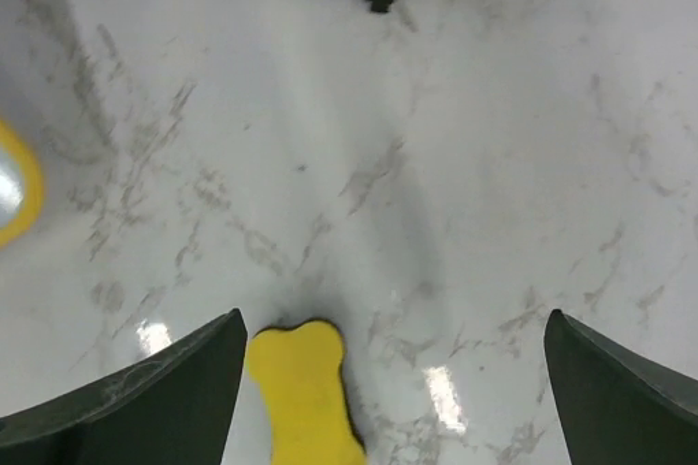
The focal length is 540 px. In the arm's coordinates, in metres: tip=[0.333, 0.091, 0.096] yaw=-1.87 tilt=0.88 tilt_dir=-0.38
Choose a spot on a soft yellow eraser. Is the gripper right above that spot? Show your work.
Soft yellow eraser: pixel (318, 457)
Going straight down, the gripper lands at: (374, 302)
Error right in the image: about -0.024 m
Error up in the image: about -0.061 m
Image right, in the arm's axes = (cos(yaw), sin(yaw)) = (cos(-1.87), sin(-1.87)) = (-0.295, -0.956)
Image up, in the arm's axes = (-sin(yaw), cos(yaw)) = (0.956, -0.295)
Move = error right * image right + error up * image up = -0.024 * (-0.295, -0.956) + (-0.061) * (0.956, -0.295) = (-0.051, 0.041) m
Goal = tip + move = (0.333, 0.091) + (-0.051, 0.041) = (0.282, 0.132) m
Distance to move = sqrt((-0.051)^2 + 0.041^2) = 0.065 m
Lined up (within 0.02 m)? 0.065 >= 0.02, so no
